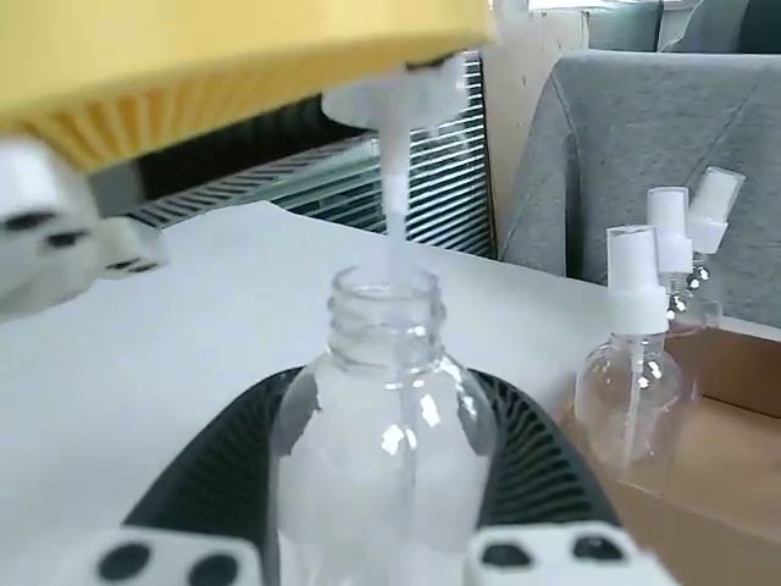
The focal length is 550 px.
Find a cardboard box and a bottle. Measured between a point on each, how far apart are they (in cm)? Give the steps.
Cardboard box: pixel (712, 528), depth: about 21.0 cm
Bottle: pixel (632, 399), depth: about 21.8 cm
Offset in the image plane: about 5.5 cm
Depth offset = 21.8 - 21.0 = 0.8 cm
Distance = sqrt(offset in the image plane^2 + depth offset^2) = sqrt(5.5^2 + 0.8^2) = 5.6 cm
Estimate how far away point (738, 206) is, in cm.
39.7
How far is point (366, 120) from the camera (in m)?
0.092
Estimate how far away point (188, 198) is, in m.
0.101
